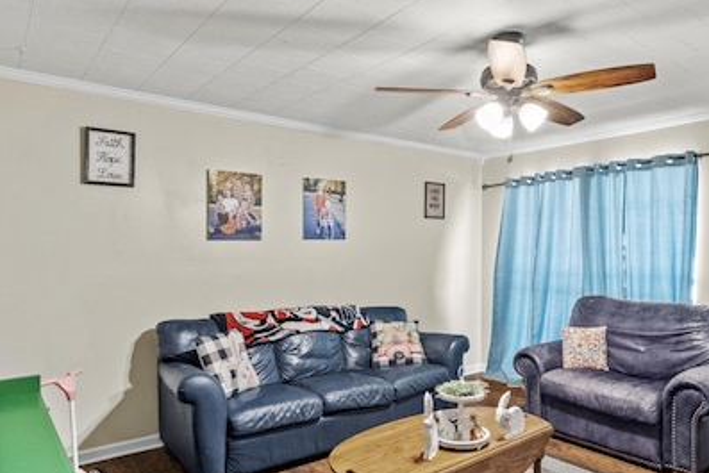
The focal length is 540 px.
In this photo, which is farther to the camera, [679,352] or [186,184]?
[186,184]

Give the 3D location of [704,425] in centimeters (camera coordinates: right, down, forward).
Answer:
(203, 110, 284)

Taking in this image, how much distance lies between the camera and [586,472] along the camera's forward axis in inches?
119

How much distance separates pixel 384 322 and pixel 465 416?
6.55ft

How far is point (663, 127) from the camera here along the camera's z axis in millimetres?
4091

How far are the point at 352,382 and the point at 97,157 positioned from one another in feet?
7.19

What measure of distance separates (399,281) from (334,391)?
5.80ft

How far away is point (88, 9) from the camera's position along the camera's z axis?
2617 mm

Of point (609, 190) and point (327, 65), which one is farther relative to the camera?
point (609, 190)

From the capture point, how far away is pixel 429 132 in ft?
15.6

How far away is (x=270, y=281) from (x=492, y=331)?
2387 mm

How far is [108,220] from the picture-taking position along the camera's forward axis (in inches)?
149

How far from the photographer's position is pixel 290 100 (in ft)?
12.9

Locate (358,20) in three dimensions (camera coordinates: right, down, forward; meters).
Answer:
(0.03, -0.99, 2.56)

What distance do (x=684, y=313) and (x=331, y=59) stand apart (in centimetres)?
294

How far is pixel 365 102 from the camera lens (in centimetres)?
390

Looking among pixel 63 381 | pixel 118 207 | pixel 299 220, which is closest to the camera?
pixel 63 381

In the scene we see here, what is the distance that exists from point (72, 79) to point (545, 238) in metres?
3.84

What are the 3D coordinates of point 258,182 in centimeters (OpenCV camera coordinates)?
(-71, -40, 433)

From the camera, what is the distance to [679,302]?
12.5ft

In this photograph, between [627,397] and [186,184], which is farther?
[186,184]

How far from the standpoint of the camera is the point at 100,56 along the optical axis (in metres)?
3.20

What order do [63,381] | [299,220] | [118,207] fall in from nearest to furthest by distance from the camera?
[63,381], [118,207], [299,220]
